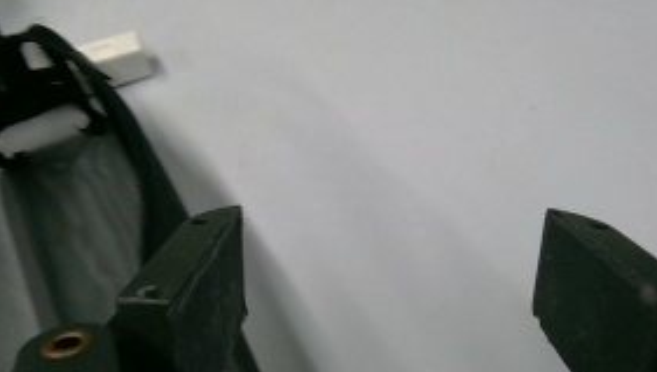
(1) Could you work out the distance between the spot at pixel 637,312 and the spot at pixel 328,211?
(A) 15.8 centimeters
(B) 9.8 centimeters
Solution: A
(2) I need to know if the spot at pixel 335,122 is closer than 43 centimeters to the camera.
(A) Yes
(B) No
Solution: A
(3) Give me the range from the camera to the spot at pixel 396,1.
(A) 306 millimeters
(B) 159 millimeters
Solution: A
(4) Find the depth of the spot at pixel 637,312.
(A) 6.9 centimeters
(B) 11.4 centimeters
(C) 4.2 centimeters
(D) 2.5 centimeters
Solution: A
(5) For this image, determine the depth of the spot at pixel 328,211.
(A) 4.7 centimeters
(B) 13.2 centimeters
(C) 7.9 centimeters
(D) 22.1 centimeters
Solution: D
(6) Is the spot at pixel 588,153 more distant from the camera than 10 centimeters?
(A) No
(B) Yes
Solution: B
